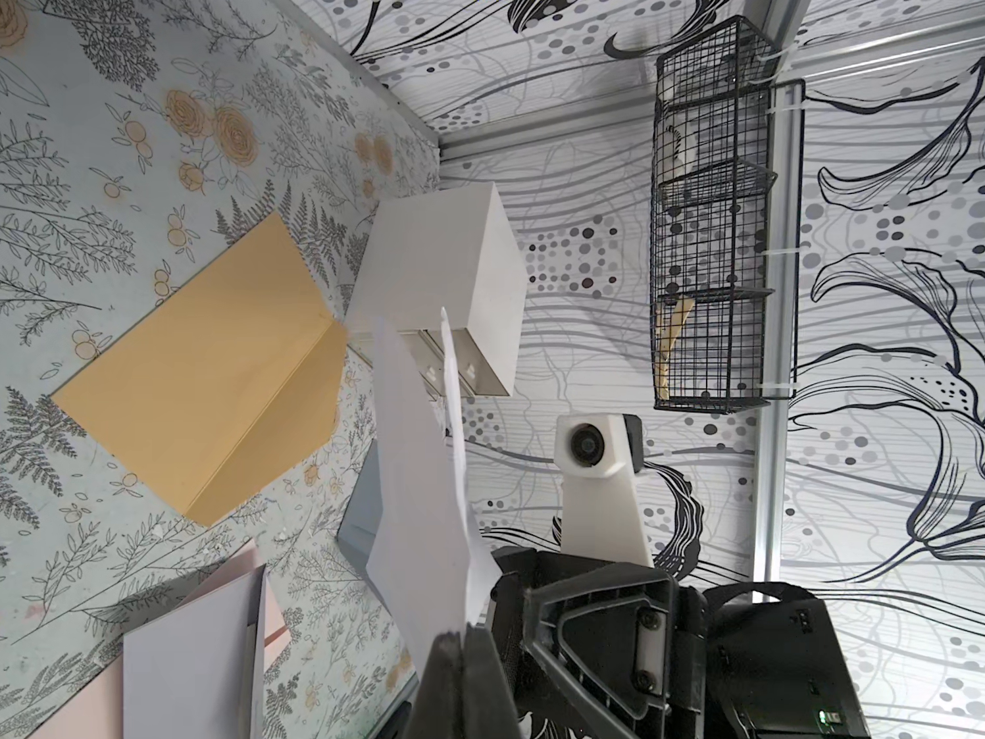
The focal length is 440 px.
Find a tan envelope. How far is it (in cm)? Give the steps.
Pixel: (212, 382)
Opposite edges: (128, 469), (326, 305)
Span in the image = √((326 − 128)² + (469 − 305)²) = 257 px
Physical span ≈ 21.6 cm
Distance from the camera = focal length × physical span / span in the image = 440 × 21.6 / 257 = 37.0 cm
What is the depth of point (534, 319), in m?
0.701
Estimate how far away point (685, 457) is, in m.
0.629
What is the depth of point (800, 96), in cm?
51.7
